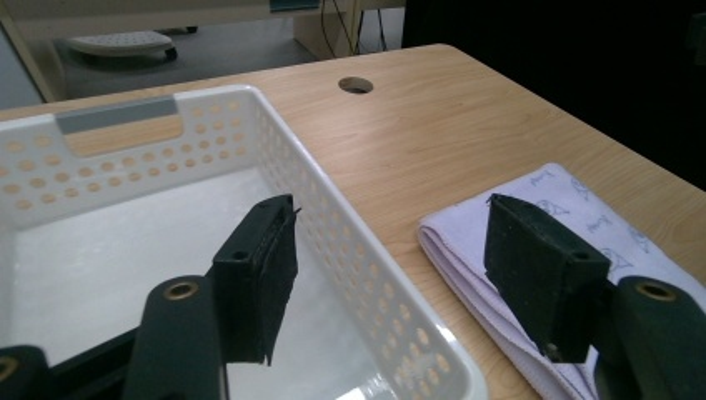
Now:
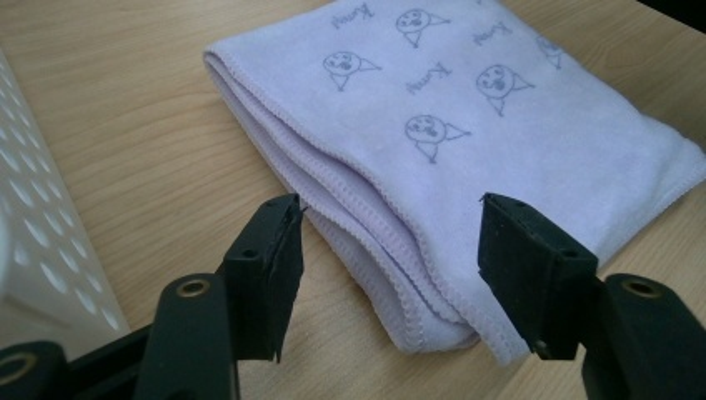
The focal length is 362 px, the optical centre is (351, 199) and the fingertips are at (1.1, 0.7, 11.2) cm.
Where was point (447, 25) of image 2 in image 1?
[566, 214]
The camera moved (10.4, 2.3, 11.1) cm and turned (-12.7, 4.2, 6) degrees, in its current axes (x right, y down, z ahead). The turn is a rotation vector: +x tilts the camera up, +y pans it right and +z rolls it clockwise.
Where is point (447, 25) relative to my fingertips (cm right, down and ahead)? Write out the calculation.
In image 1: (566, 214)
Lens distortion: small
With the camera's turn undone = (566, 214) rotated by (12.7, -4.2, -6) degrees = (532, 113)
Parallax in y = 113 - 25 = 88 px
Pixels from centre = 113 - 199 = -86 px
Depth = (focal length * move down - pixels from centre * move ahead) / parallax = (362 * 2.3 - (-86) * 11.1) / 88 = (832.6 - (-954.6)) / 88 = 1787.2 / 88 = 20.3 cm
Right of the camera = (x - centre x) * depth / focal length = (447 - 351) * 20.3 / 362 = 5.4 cm
Down from the camera = (y - centre y) * depth / focal length = (25 - 199) * 20.3 / 362 = -9.8 cm
Offset = (right, down, depth) - fingertips = (5.4, -9.8, 20.3) - (1.1, 0.7, 11.2) = (4.3, -10.5, 9.1) cm
Between the fingers? no
